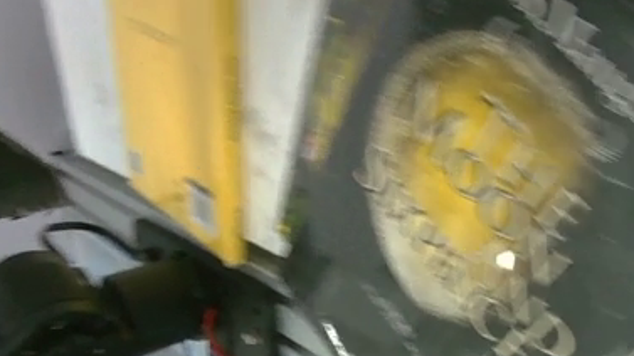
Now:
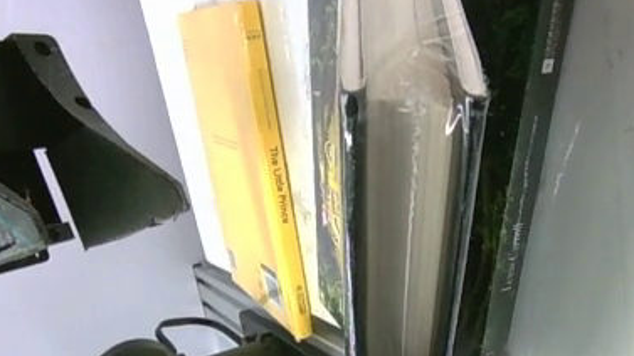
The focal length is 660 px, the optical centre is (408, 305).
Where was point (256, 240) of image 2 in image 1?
[184, 151]
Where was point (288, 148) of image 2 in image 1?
[252, 62]
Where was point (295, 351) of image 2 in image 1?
[220, 276]
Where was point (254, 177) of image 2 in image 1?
[196, 82]
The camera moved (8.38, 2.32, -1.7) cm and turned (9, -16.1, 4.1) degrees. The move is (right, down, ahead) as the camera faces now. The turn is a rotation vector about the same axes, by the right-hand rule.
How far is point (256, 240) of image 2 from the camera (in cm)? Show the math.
Same point in image 1: (184, 151)
Lens distortion: small
With the camera's turn undone = (184, 151) rotated by (-9, 16.1, -4.1) degrees = (374, 272)
Shift in x = 374 - 256 = 118 px
Pixels from centre = 374 - 408 = -34 px
Depth = (focal length * move right - pixels from centre * move ahead) / shift = (660 * 8.38 - (-34) * (-1.7)) / 118 = (5530.8 - 57.8) / 118 = 5473 / 118 = 46.4 cm
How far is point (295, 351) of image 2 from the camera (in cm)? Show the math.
Same point in image 1: (220, 276)
Lens distortion: small
With the camera's turn undone = (220, 276) rotated by (-9, 16.1, -4.1) degrees = (412, 386)
Shift in x = 412 - 295 = 117 px
Pixels from centre = 412 - 408 = 4 px
Depth = (focal length * move right - pixels from centre * move ahead) / shift = (660 * 8.38 - 4 * (-1.7)) / 117 = (5530.8 - (-6.8)) / 117 = 5537.6 / 117 = 47.3 cm
